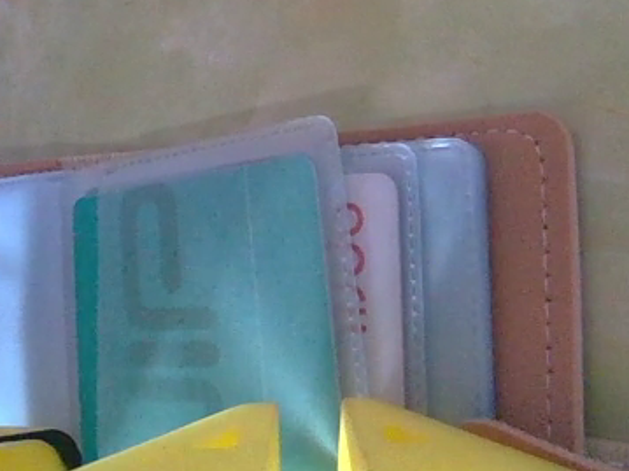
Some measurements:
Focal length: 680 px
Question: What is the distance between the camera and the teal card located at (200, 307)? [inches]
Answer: The teal card located at (200, 307) sits about 4.5 inches away.

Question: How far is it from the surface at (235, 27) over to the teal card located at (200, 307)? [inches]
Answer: The distance is about 1.9 inches.

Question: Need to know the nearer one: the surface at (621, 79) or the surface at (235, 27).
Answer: Closer: the surface at (621, 79)

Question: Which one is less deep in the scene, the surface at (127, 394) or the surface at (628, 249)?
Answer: The surface at (628, 249) is closer to the camera.

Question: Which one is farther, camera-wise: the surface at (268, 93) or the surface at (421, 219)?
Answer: The surface at (268, 93) is further.

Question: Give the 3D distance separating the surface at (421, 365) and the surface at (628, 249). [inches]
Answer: Close to 1.2 inches.

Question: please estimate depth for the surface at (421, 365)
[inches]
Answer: I'd say 3.7 inches.

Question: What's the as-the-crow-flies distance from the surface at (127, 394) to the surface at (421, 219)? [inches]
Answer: Roughly 2.6 inches in a straight line.

